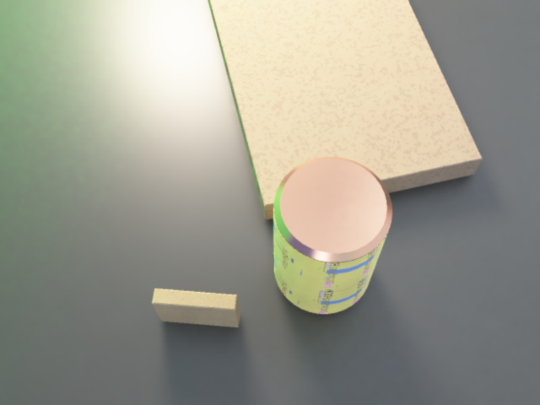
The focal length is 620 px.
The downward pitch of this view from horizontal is 62°.
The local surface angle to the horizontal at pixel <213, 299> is 0°.
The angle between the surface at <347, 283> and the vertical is 0°.
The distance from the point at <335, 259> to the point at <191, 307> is 4.5 inches.
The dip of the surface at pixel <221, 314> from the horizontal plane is 90°.
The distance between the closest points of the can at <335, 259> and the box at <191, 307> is 1.4 inches.
